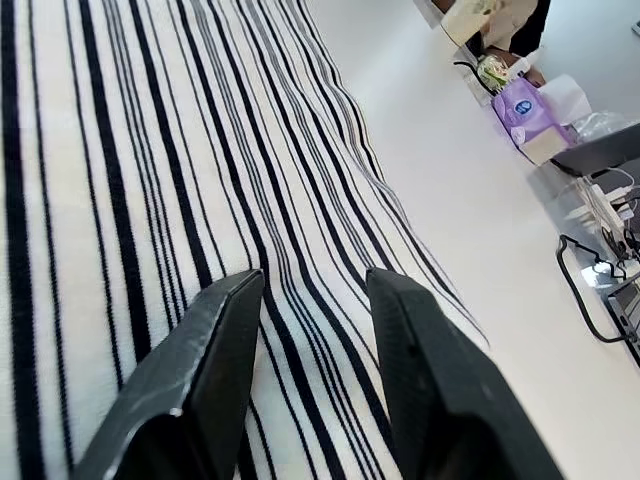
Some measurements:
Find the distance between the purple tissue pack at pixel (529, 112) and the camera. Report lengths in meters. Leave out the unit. 0.518
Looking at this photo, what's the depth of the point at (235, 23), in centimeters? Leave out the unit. 17.6
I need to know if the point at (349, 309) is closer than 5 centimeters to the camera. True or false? false
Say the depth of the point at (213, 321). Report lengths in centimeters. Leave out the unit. 7.0
